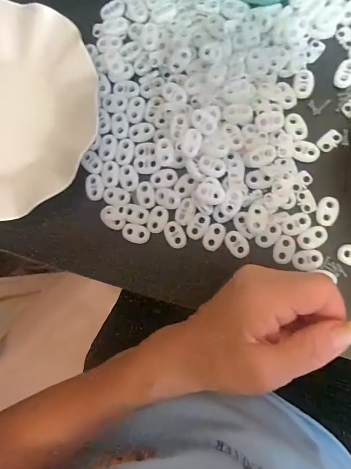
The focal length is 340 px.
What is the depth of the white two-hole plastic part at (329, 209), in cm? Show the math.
Opposite edges: (327, 196), (327, 226)
True size ≈ 2.3 cm
Size in pixels = 226 - 196 = 30 px
Distance from the camera = focal length × true size / size in pixels = 340 × 2.3 / 30 = 26.1 cm
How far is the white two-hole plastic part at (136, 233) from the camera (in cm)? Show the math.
Opposite edges: (121, 233), (150, 233)
True size ≈ 2.4 cm
Size in pixels = 150 - 121 = 29 px
Distance from the camera = focal length × true size / size in pixels = 340 × 2.4 / 29 = 28.1 cm
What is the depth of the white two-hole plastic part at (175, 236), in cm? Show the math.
Opposite edges: (169, 222), (181, 248)
True size ≈ 2.3 cm
Size in pixels = √((181 - 169)² + (248 - 222)²) = 29 px
Distance from the camera = focal length × true size / size in pixels = 340 × 2.3 / 29 = 27.0 cm
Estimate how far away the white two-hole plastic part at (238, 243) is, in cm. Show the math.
Opposite edges: (229, 231), (246, 256)
True size ≈ 2.3 cm
Size in pixels = √((246 - 229)² + (256 - 231)²) = 30 px
Distance from the camera = focal length × true size / size in pixels = 340 × 2.3 / 30 = 26.1 cm
